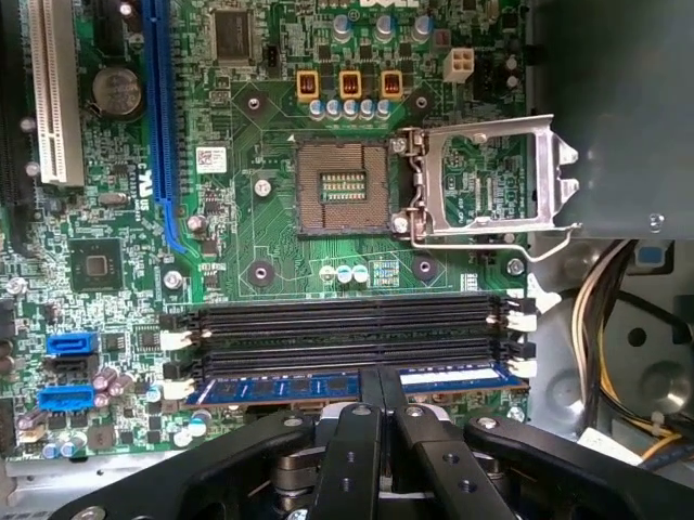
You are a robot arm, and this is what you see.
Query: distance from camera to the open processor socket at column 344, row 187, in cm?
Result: 19.4 cm
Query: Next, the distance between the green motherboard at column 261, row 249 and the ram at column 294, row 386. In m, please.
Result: 0.062 m
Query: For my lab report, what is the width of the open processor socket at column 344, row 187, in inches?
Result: 1.6 in
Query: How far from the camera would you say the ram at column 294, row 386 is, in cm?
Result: 18.0 cm
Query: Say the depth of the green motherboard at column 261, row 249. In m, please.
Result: 0.194 m
